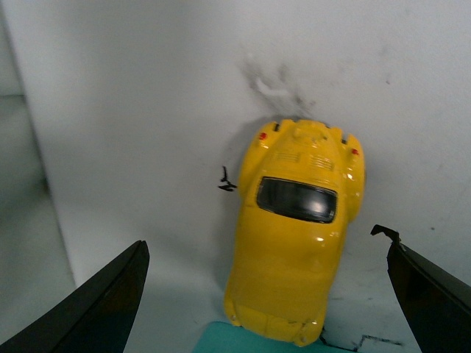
Give the end-effector-frame move to the toy at (302, 179), all three parts. Answer in m. No need to be exact. Just the number. Use signs: + is right and up and forward. +0.01, +0.02, +0.00
